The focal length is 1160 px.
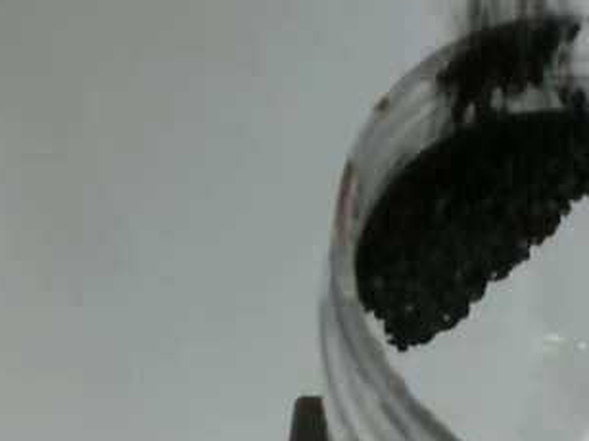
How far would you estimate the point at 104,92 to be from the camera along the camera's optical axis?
0.97 meters

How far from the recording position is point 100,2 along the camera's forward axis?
3.138ft

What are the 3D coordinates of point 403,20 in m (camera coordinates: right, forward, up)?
(0.090, 0.965, 0.164)

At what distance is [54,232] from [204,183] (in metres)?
0.13

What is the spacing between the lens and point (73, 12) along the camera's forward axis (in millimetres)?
957

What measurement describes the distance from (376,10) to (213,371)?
1.091ft

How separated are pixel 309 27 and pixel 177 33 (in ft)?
0.35

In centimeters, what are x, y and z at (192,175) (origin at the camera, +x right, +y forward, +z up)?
(-8.4, 97.3, 3.7)

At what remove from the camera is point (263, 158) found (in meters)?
0.97

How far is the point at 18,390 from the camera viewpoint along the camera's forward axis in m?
0.99

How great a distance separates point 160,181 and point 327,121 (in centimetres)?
14.7

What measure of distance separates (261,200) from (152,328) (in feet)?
0.47

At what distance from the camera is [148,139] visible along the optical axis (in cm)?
96.9

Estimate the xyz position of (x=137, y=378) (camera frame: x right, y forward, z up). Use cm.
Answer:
(-13.5, 99.5, -13.6)

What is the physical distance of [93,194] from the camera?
3.192ft

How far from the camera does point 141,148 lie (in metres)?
0.97

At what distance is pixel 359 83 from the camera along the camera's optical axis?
3.170 feet

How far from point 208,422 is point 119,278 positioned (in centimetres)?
14.7
